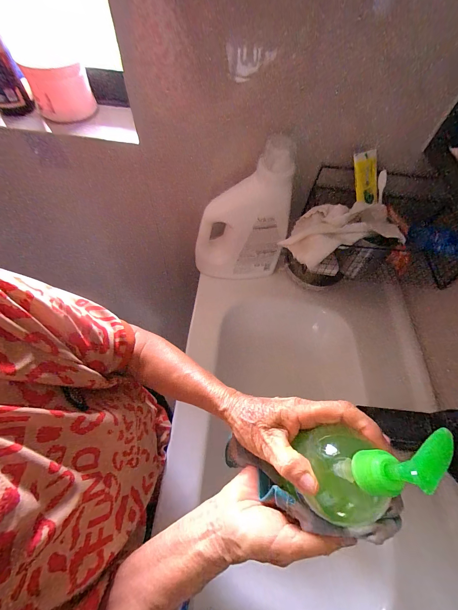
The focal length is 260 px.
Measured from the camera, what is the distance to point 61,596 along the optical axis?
0.20 m

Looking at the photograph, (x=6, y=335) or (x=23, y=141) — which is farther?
(x=23, y=141)

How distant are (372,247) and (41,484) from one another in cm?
50.8

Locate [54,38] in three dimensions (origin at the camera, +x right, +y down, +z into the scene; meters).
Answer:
(-0.314, -0.480, 0.467)

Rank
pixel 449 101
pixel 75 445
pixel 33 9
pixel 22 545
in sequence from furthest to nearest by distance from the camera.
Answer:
pixel 33 9 → pixel 449 101 → pixel 75 445 → pixel 22 545

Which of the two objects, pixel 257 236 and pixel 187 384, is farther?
pixel 257 236

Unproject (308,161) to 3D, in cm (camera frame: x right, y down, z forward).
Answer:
(14.0, -25.2, 45.6)

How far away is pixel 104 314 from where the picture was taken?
329 mm

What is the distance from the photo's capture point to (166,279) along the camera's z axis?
25.18 inches

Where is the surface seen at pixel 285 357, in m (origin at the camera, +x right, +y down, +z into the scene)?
(0.127, 0.120, 0.588)

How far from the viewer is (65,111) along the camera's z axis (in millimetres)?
466

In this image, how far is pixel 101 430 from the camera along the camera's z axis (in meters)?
0.28

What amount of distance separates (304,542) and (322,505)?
0.03 m

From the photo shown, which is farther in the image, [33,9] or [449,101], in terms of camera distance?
[33,9]

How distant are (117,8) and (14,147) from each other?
1.095 ft

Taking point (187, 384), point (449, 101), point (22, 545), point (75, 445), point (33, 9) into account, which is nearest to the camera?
point (22, 545)

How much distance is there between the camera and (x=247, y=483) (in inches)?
10.07

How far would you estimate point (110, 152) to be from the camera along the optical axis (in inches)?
19.18

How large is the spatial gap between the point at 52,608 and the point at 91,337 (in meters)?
0.21

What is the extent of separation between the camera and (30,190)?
0.54 metres

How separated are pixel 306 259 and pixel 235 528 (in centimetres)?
37.3

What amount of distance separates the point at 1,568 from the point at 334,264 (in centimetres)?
51.1

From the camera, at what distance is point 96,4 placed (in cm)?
35.4
